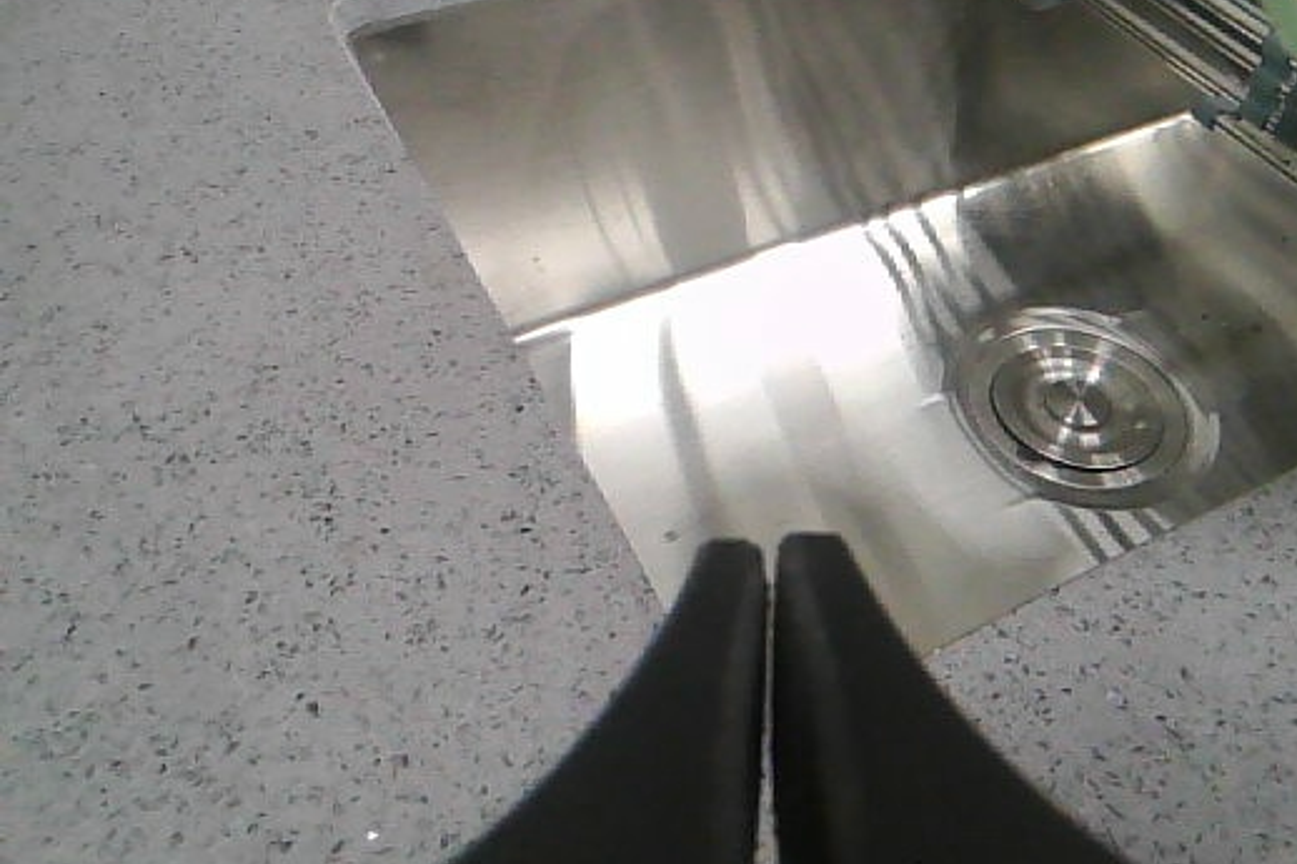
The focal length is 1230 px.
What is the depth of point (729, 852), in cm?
6.8
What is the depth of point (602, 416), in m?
0.595
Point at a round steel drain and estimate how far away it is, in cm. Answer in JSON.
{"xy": [1070, 401], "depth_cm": 63.4}
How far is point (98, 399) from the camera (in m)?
0.334
